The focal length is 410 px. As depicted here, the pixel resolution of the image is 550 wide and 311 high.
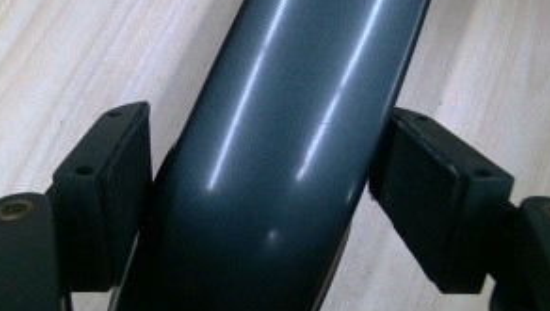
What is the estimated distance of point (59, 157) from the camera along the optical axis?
14.4 cm

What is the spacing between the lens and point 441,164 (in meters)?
0.078

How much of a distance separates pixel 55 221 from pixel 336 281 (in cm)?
10.6

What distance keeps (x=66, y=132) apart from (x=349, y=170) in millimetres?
110

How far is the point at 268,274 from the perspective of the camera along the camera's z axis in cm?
8.3

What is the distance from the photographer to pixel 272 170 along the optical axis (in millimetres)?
84

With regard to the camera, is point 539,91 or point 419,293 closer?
point 419,293

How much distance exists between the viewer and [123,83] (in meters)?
0.151

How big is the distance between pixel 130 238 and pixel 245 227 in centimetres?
2.4

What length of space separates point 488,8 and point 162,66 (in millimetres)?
137

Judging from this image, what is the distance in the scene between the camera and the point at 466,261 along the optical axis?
0.256ft

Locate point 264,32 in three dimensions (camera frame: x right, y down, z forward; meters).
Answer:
(-0.002, -0.026, 0.086)

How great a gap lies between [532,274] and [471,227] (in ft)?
0.039

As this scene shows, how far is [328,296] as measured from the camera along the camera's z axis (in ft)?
0.479

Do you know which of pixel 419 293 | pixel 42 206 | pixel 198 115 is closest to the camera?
pixel 42 206

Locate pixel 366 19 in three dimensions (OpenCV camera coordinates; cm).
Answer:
(1.9, -2.9, 8.8)

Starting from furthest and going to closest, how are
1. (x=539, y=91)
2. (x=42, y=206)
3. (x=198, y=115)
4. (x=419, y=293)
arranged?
(x=539, y=91)
(x=419, y=293)
(x=198, y=115)
(x=42, y=206)

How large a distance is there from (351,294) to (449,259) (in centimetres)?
7.5

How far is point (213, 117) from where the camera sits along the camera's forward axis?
3.36 inches

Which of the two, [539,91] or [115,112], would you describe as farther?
[539,91]

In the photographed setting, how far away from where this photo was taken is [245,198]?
0.083m

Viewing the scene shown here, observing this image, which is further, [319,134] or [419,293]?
[419,293]

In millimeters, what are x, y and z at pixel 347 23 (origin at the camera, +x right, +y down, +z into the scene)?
(15, -28, 87)
